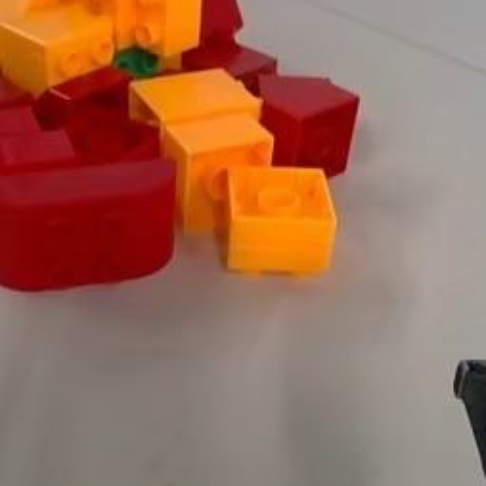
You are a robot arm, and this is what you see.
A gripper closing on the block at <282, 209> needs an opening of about 3.0 cm.
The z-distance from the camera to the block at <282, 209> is 21.6 cm.
